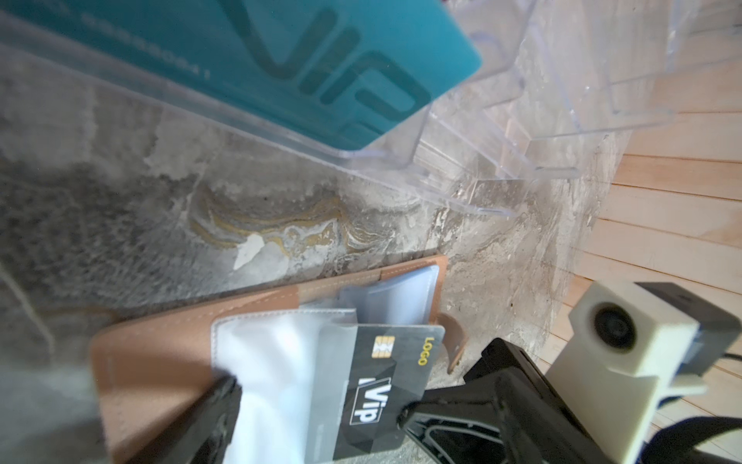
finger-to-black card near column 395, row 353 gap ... 3 cm
